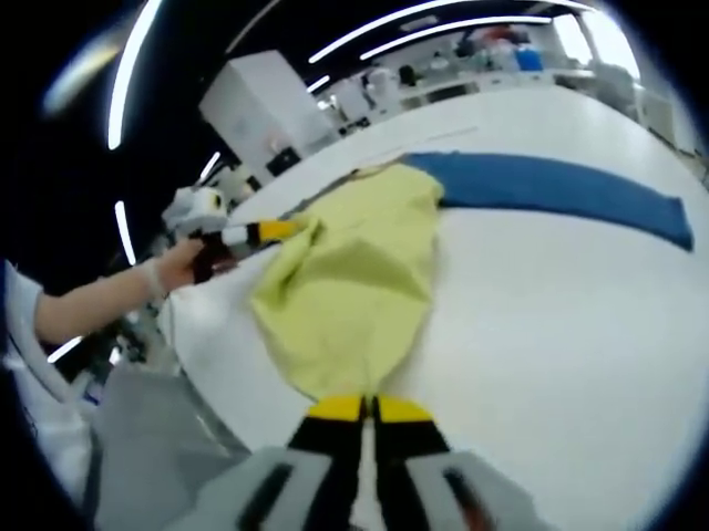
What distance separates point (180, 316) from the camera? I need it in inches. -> 22.6in
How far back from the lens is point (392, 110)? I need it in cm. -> 183.9cm
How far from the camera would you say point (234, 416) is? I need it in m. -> 0.182m
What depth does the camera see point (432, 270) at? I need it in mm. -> 176mm
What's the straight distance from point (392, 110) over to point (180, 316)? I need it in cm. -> 242.0cm
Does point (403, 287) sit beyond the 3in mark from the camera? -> yes
